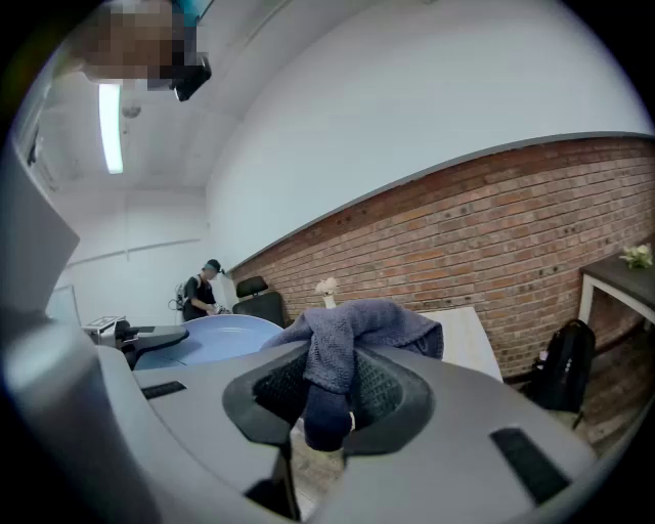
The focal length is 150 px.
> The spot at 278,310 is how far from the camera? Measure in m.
I'd say 1.601m.
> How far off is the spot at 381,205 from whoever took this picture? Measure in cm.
Depth: 93.7cm.
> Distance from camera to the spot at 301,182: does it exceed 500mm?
yes
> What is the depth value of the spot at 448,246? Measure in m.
I'd estimate 0.747m.
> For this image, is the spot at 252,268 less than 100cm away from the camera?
no
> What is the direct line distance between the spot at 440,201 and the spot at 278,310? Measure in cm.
They're about 170.2cm apart.
